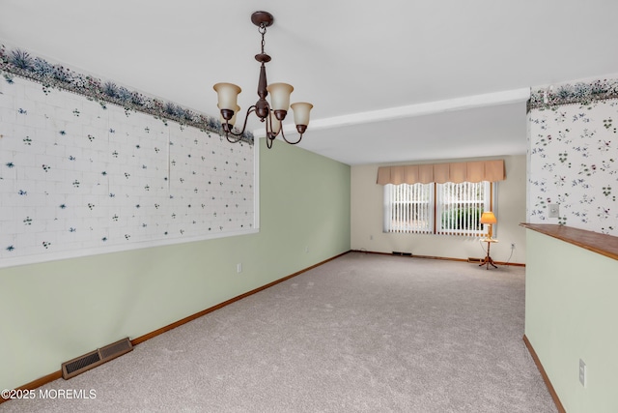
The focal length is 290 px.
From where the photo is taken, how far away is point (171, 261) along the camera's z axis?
2.87 meters

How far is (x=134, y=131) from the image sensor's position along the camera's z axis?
2574mm

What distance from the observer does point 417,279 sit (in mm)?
4668

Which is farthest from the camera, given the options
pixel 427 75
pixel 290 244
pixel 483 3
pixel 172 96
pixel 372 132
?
pixel 290 244

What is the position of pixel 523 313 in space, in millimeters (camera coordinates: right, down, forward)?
(2391, 1193, 3174)

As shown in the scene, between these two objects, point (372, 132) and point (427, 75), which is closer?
point (427, 75)

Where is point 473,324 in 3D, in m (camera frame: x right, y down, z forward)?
(1.69, 1.21, 2.92)

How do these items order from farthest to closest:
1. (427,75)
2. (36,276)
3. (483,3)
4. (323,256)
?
(323,256), (427,75), (36,276), (483,3)

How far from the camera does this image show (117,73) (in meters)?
2.30

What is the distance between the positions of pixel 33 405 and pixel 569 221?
4.11 m

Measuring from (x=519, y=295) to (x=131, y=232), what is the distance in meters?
4.68

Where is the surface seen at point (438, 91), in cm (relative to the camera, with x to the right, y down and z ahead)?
(122, -108, 268)

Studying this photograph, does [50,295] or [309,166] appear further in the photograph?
[309,166]

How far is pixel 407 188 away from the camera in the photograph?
6.66m

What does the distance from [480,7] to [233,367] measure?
2.80 meters

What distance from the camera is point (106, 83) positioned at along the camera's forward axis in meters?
2.38

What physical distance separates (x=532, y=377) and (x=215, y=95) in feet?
11.3

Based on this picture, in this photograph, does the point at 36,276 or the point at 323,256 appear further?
the point at 323,256

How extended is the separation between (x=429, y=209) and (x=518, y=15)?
523cm

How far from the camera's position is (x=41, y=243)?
200 cm

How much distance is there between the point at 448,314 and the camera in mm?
3176

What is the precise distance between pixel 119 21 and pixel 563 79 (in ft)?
10.9

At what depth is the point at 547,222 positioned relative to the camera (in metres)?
2.48
